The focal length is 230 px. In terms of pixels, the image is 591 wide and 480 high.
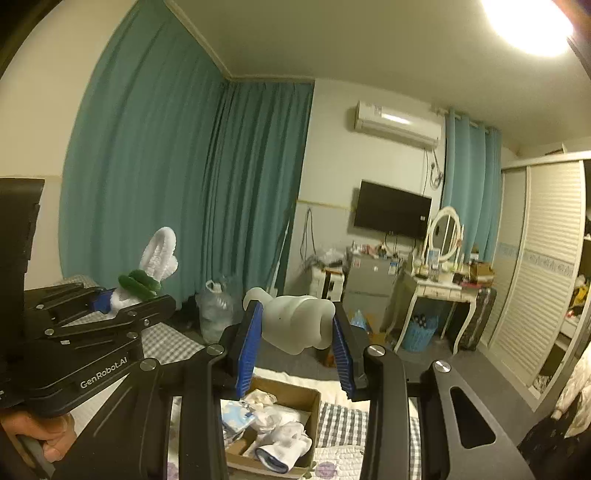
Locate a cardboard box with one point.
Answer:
(310,397)

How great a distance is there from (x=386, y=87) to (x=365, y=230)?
150.6 centimetres

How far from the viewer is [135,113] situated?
924 millimetres

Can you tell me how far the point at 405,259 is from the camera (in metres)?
2.017

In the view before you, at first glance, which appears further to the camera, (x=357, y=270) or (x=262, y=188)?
(x=262, y=188)

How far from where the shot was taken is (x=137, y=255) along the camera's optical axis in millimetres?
1249

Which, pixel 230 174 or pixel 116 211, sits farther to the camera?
pixel 230 174

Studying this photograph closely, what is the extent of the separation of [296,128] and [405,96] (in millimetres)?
1231

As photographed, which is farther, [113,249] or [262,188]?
[262,188]

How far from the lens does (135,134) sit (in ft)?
3.269

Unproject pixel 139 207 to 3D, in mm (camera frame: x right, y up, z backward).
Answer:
(-1004, 263, -1211)

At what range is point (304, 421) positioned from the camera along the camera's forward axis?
0.359 m

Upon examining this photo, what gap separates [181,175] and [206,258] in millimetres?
900

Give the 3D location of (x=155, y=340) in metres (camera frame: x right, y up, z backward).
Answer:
(-0.405, -0.268, -0.533)

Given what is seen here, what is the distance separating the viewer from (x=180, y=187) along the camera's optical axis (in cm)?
165.6

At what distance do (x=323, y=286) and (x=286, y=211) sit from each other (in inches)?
32.69

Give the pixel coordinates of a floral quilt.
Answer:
(336,465)

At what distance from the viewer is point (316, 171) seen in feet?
6.637

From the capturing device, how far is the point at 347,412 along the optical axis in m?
0.431
